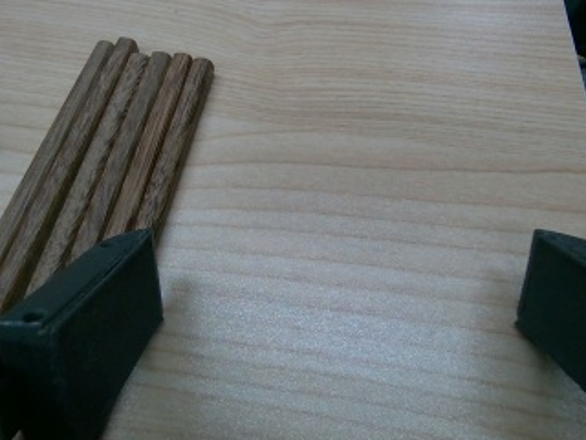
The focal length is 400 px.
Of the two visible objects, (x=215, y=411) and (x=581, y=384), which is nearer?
(x=581, y=384)

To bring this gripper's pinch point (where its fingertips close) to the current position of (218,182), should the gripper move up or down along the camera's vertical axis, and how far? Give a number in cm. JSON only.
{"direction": "up", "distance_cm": 1.7}

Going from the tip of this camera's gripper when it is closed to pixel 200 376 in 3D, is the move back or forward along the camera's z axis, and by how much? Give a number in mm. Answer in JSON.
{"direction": "back", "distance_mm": 20}

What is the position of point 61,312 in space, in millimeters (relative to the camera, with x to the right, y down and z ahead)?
(-34, 14, 59)

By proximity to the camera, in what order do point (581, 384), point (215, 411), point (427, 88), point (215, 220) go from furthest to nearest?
1. point (427, 88)
2. point (215, 220)
3. point (215, 411)
4. point (581, 384)

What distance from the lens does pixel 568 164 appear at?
0.383 feet

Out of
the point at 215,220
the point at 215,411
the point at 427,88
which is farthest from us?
the point at 427,88

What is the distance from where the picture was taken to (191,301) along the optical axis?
0.101 metres

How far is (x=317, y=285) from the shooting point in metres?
0.102

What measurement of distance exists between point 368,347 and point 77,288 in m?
0.064

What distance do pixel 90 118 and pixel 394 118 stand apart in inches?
3.74

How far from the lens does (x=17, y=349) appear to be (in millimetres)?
55

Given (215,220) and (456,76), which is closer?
(215,220)

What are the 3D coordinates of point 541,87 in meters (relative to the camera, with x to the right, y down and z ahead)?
(0.084, -0.045, 0.131)

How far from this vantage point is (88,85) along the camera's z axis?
0.427 feet

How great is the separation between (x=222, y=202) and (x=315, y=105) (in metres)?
0.046

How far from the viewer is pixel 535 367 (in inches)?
3.60

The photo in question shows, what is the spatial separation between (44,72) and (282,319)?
0.121 metres

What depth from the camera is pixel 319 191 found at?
0.115 metres

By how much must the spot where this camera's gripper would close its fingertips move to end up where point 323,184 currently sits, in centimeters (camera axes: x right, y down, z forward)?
(-0.3, -1.7, 0.4)

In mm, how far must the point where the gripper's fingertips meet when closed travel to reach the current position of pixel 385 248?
15

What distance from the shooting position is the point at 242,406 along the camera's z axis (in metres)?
0.089

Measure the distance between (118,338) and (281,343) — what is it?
0.038 m

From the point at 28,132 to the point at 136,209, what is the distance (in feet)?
0.176

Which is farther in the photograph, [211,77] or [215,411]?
[211,77]

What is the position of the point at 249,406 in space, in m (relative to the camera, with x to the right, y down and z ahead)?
(-0.010, 0.042, 0.089)

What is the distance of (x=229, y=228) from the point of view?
0.361 ft
